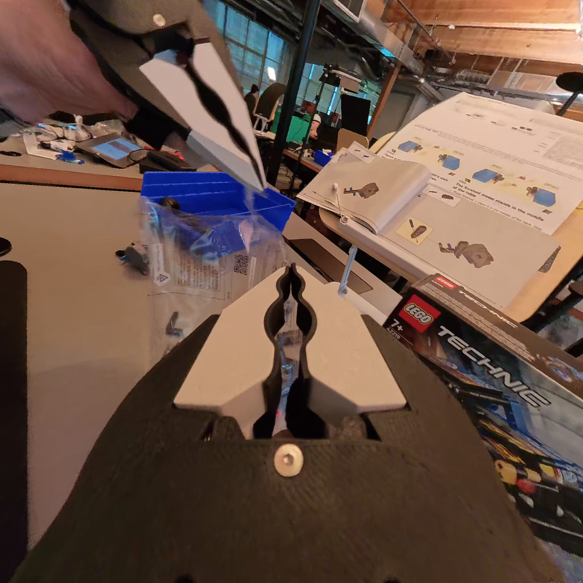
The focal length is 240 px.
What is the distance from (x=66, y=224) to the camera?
456mm

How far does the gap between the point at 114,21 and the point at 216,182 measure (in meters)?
0.54

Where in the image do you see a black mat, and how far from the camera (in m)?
[12, 347], 0.256 m

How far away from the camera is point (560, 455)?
0.624ft

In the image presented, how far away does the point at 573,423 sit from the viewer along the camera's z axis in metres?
0.18

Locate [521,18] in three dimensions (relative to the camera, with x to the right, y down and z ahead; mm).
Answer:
(3583, -4255, 3815)

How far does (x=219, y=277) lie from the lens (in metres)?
0.16

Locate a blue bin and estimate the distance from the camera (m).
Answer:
[195,192], 0.613 m

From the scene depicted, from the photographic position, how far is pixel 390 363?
0.07 meters

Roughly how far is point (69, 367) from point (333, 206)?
417 mm

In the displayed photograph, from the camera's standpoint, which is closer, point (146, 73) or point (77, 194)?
point (146, 73)

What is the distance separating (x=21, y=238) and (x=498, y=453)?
0.69 m

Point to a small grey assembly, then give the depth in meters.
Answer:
(135, 253), 0.393 meters

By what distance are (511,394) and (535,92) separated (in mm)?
7542

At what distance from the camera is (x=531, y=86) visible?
15.672 feet

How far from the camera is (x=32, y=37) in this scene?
15.0 centimetres

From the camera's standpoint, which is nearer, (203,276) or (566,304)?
(203,276)

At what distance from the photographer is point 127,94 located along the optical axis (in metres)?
0.15

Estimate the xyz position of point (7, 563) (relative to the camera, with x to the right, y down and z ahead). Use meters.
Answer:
(-0.183, 0.175, 0.157)

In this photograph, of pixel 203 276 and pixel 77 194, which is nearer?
pixel 203 276
